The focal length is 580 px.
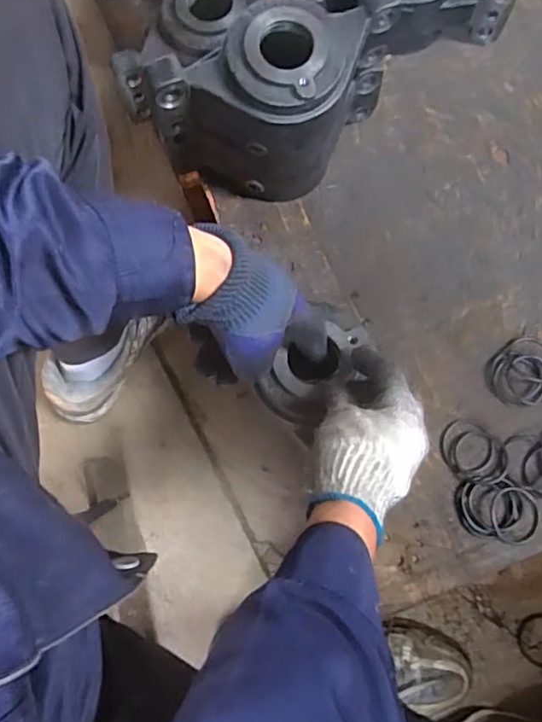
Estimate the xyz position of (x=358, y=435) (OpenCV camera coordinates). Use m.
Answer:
(0.059, 0.050, 0.396)

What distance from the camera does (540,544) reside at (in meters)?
0.558

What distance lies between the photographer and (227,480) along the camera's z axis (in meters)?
0.705

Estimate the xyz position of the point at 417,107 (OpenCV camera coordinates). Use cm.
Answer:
(17.3, -29.9, 67.5)

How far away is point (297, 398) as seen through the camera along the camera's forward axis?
1.619 feet

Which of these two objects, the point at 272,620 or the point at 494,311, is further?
the point at 494,311

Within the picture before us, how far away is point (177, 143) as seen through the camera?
23.52 inches

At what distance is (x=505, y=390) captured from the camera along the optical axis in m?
0.595

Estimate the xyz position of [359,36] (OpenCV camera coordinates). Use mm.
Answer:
(78, -287, 506)

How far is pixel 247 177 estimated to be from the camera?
1.972ft

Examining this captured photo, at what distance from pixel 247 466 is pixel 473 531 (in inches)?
10.46

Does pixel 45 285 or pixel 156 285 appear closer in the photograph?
pixel 45 285

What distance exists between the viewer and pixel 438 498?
56.7cm

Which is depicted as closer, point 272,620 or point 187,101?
point 272,620

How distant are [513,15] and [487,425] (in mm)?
494

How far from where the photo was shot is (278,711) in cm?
25.2

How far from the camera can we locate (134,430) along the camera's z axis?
0.715m

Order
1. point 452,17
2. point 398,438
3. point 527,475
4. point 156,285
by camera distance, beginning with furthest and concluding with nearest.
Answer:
1. point 452,17
2. point 527,475
3. point 398,438
4. point 156,285

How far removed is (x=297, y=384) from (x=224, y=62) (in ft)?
0.933

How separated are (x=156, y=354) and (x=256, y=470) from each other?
0.189m

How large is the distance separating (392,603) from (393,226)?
38.6cm

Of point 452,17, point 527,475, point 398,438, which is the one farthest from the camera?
point 452,17

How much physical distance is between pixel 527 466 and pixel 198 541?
367mm
